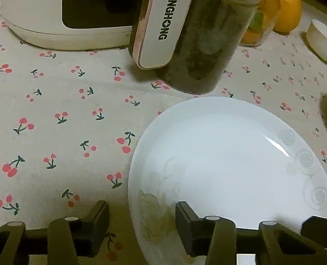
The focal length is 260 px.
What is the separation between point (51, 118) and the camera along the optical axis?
18.9 centimetres

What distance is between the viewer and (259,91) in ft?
0.928

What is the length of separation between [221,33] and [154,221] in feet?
0.498

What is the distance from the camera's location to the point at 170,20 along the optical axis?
0.587 ft

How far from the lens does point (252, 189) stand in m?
0.193

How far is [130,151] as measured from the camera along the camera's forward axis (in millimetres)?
191

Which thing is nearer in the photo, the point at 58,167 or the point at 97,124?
the point at 58,167

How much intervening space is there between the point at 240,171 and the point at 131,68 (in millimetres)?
138

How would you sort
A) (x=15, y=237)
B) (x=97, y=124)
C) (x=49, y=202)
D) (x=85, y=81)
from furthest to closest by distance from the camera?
(x=85, y=81) > (x=97, y=124) > (x=49, y=202) > (x=15, y=237)

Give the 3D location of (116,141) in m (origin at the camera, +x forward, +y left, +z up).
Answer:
(0.193, 0.035, -0.007)

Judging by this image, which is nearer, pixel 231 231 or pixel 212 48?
pixel 231 231

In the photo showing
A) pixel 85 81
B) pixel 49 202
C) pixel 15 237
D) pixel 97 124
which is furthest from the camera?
pixel 85 81

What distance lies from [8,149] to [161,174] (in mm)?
113

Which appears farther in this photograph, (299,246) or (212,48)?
(212,48)

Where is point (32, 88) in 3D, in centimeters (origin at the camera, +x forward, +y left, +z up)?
(20.1, 11.2, 3.9)

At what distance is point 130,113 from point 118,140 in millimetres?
29

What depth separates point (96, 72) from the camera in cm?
23.0

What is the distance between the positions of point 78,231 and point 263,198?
150 millimetres

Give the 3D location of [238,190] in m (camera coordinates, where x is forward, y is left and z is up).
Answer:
(0.190, -0.058, -0.044)

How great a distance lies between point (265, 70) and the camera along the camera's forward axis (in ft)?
1.025

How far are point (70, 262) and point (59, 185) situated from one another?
4.11 inches

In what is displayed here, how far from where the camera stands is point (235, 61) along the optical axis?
302mm

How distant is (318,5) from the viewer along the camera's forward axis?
0.466 m
